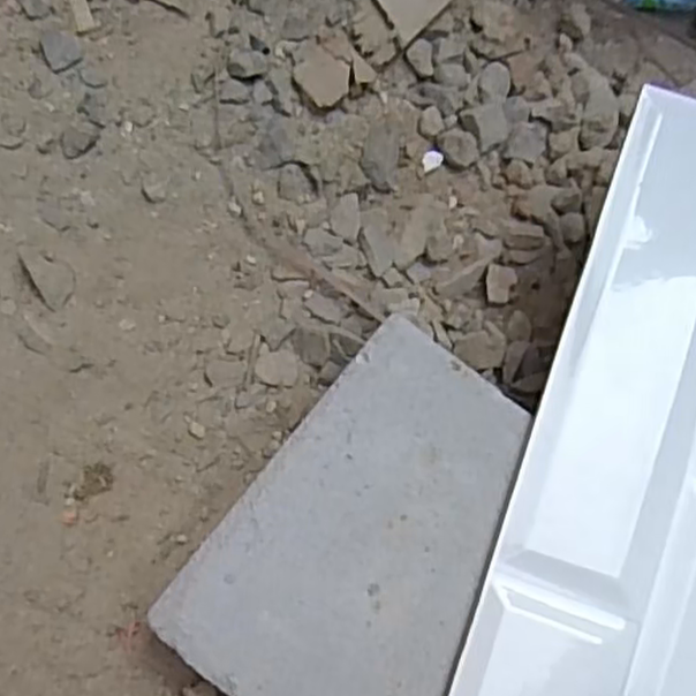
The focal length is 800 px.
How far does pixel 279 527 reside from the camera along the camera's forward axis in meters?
0.38

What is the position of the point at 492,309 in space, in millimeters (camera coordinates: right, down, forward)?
(86, -23, 505)

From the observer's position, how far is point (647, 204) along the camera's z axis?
1.390ft

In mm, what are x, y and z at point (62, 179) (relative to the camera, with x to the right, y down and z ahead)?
(-171, -101, 464)

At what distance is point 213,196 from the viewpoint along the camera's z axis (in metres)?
0.49

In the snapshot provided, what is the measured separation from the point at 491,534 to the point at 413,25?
12.62 inches

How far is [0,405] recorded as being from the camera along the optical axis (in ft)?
1.41

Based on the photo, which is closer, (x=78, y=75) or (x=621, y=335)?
(x=621, y=335)

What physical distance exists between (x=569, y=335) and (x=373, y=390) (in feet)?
0.32

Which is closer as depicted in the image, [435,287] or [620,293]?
[620,293]

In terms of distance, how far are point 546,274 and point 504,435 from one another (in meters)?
0.15

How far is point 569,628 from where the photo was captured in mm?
386

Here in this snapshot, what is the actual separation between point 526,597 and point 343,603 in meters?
0.09

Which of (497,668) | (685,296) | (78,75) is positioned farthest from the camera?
(78,75)

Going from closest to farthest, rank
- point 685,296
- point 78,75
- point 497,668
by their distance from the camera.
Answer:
1. point 497,668
2. point 685,296
3. point 78,75

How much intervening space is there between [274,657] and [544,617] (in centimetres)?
12.8

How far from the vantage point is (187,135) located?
1.602 ft

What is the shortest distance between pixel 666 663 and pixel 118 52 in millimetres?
450

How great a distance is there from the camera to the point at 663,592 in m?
0.39

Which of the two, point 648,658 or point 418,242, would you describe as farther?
point 418,242

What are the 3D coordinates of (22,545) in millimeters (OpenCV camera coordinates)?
(-181, 110, 424)

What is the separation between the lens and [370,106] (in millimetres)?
522

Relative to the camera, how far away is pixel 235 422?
457mm
